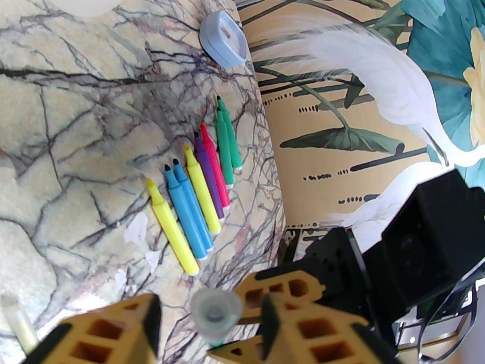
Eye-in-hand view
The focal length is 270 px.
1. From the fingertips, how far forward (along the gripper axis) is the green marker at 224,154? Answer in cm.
Around 30.1 cm
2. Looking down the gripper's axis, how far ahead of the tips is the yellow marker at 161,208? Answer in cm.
Around 15.1 cm
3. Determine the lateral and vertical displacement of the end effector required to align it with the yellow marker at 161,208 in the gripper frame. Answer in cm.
3.7 cm left; 6.5 cm down
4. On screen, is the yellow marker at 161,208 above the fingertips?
Yes
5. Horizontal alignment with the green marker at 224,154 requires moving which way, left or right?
Right
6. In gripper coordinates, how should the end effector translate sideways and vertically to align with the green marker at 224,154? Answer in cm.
3.6 cm right; 7.6 cm down
